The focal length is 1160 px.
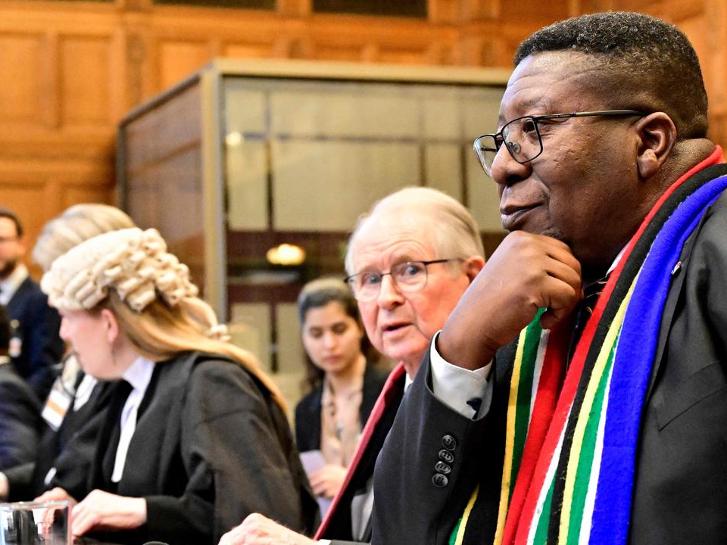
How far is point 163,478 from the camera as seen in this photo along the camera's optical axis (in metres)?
2.90

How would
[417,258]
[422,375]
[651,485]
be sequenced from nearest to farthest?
[651,485] < [422,375] < [417,258]

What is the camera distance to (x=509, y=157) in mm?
1496

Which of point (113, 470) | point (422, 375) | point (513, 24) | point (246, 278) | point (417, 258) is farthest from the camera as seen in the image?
point (513, 24)

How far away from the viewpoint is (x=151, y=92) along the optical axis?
896cm

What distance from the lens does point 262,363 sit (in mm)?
6833

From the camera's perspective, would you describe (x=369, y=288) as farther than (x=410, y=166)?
No

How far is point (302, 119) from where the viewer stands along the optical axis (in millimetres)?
6899

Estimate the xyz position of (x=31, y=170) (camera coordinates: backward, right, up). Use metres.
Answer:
(-8.78, -2.51, 0.77)

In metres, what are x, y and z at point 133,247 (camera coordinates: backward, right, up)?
(-3.15, -0.62, 0.07)

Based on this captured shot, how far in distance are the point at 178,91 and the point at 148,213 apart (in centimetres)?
123

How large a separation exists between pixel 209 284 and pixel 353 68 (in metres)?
1.55

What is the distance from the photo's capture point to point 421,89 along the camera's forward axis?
7.09m

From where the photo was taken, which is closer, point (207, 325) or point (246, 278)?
point (207, 325)

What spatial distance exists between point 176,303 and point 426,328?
96cm

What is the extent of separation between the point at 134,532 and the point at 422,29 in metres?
7.45

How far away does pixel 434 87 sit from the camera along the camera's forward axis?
7.10 meters

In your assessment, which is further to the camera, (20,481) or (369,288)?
(20,481)

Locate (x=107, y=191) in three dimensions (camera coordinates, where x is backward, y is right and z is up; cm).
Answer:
(-894, -196, 63)

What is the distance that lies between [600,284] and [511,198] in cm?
16

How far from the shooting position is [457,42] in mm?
9647

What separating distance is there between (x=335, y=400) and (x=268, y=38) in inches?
202

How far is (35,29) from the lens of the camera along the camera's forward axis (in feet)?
29.1
